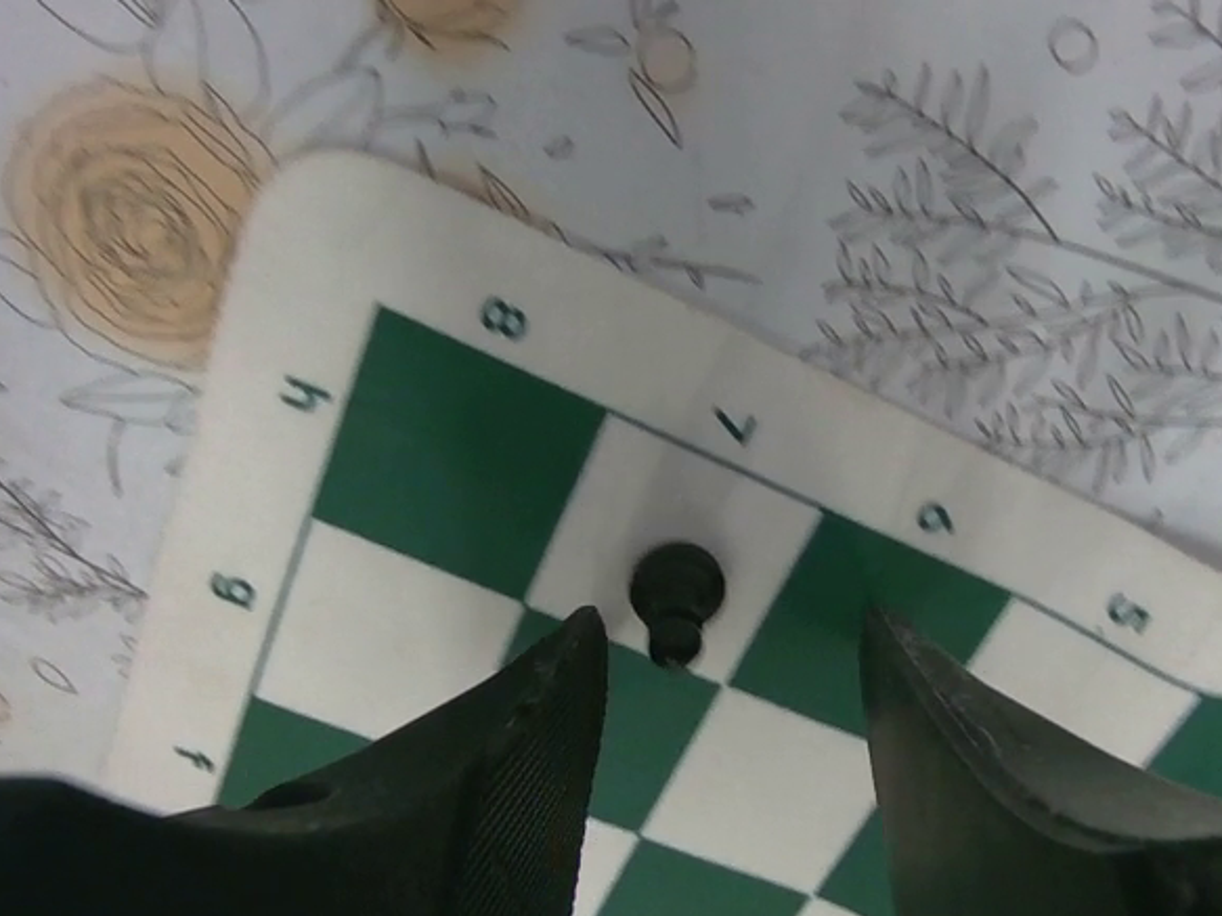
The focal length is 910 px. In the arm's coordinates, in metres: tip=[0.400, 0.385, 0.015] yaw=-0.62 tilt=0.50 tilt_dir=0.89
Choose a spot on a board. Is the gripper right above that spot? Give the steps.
Board: at (487, 420)
Where the gripper would land: (734, 612)
Error right in the image ≈ -0.037 m
Error up in the image ≈ 0.035 m
Image right, in the arm's axes = (cos(yaw), sin(yaw)) = (cos(-0.62), sin(-0.62)) = (0.814, -0.581)
Image up, in the arm's axes = (-sin(yaw), cos(yaw)) = (0.581, 0.814)
Move = error right × image right + error up × image up = -0.037 × (0.814, -0.581) + 0.035 × (0.581, 0.814) = (-0.010, 0.050) m
Goal = tip + move = (0.400, 0.385) + (-0.010, 0.050) = (0.390, 0.435) m
Length of the move = √((-0.010)² + 0.050²) = 0.051 m
Lined up (within 0.02 m)? 0.051 ≥ 0.02, so no
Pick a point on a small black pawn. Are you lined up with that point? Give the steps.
Small black pawn: at (678, 581)
Where the gripper would land: (734, 612)
Error right in the image ≈ -0.009 m
Error up in the image ≈ 0.009 m
Image right, in the arm's axes = (cos(yaw), sin(yaw)) = (cos(-0.62), sin(-0.62)) = (0.814, -0.581)
Image up, in the arm's axes = (-sin(yaw), cos(yaw)) = (0.581, 0.814)
Move = error right × image right + error up × image up = -0.009 × (0.814, -0.581) + 0.009 × (0.581, 0.814) = (-0.002, 0.013) m
Goal = tip + move = (0.400, 0.385) + (-0.002, 0.013) = (0.398, 0.398) m
Length of the move = √((-0.002)² + 0.013²) = 0.013 m
Lined up (within 0.02 m)? 0.013 < 0.02, so yes
